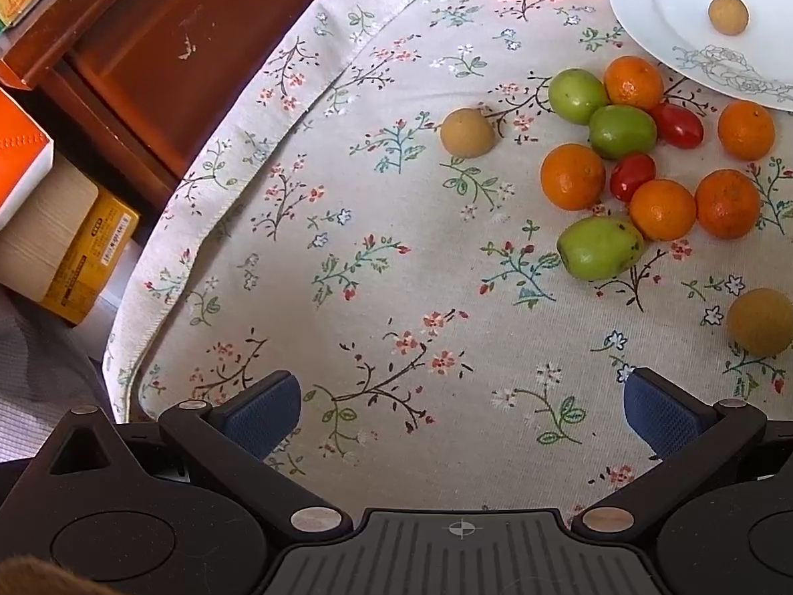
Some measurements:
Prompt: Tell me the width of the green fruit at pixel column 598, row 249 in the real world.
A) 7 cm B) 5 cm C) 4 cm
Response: C)

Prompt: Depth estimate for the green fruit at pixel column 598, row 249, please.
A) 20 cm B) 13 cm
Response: A)

